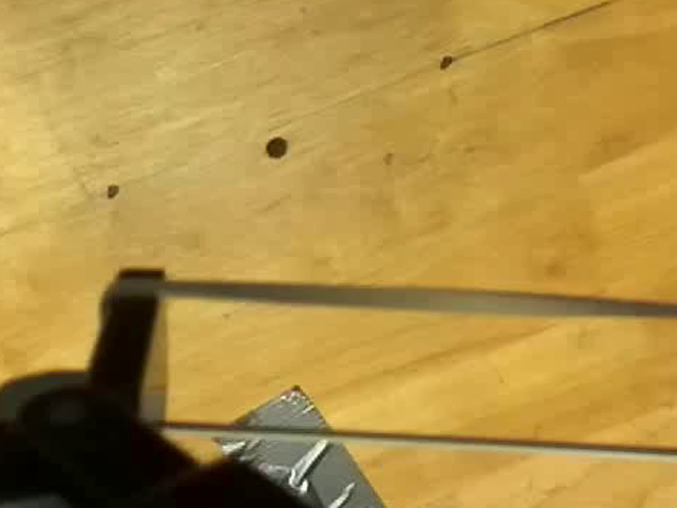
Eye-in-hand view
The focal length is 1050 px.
Of point (151, 45) and point (398, 482), which one is farther from the camera?
Probably point (398, 482).
closest to cam between point (438, 481) and point (212, 230)?
I'd say point (212, 230).
Depth-wise, which is further back, point (643, 490) or point (122, 175)?
That's point (643, 490).
what is distance between point (398, 482) and point (643, 490)
roughly 14.5 cm
How far off is point (349, 267) from whoever took this picture?
Approximately 48.3 cm.
